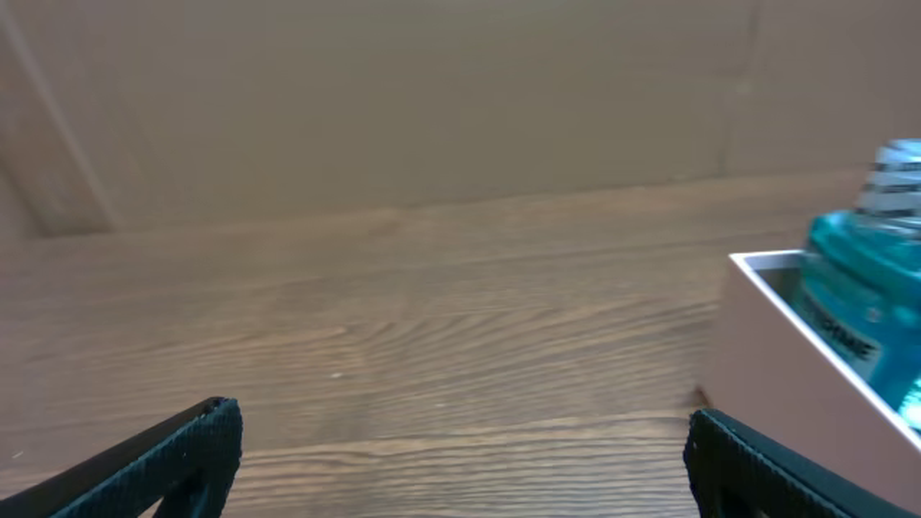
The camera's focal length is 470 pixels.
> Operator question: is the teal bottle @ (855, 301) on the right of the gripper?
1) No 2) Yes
2)
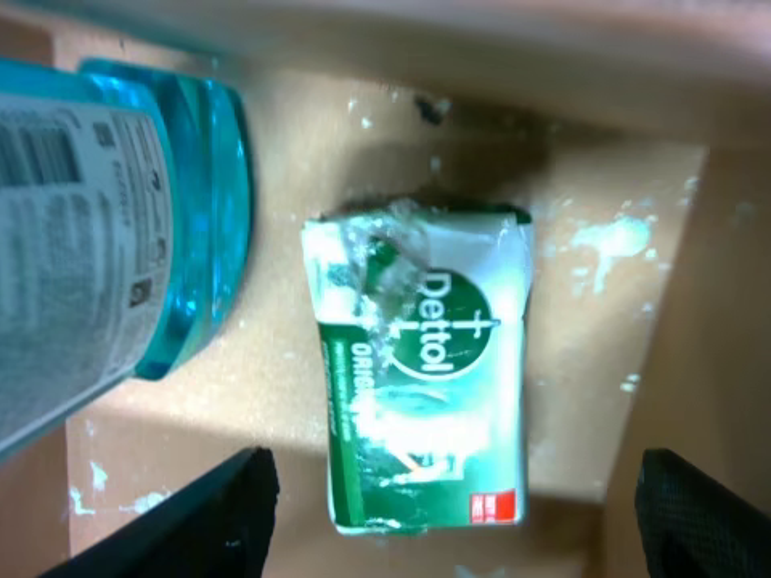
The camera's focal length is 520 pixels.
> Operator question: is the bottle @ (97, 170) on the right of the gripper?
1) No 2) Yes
1)
